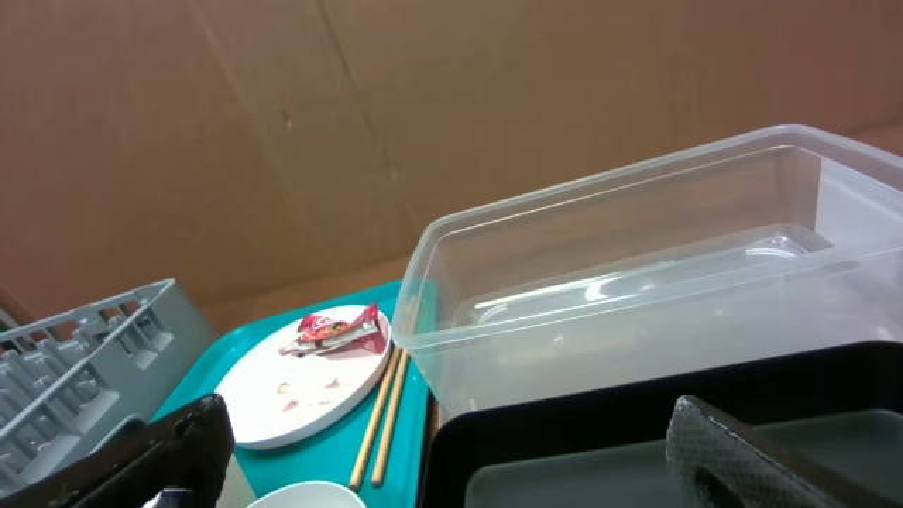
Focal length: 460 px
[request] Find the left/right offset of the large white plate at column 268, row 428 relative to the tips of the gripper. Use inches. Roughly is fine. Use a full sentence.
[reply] Centering the tool tip on the large white plate at column 268, row 428 calls for a sideways translation of 6 inches left.
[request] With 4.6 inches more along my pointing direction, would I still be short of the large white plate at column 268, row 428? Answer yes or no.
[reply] yes
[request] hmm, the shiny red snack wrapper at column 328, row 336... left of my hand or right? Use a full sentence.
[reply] From the hand's current position, the shiny red snack wrapper at column 328, row 336 is to the left.
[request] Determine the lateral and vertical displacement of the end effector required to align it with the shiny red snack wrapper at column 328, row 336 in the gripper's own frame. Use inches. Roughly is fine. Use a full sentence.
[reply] To center the shiny red snack wrapper at column 328, row 336 on the tool axis, the gripper moves 5 inches left and 8 inches down.
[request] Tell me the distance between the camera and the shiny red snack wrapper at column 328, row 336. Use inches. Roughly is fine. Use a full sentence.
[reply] The shiny red snack wrapper at column 328, row 336 has a depth from the camera of 19 inches.
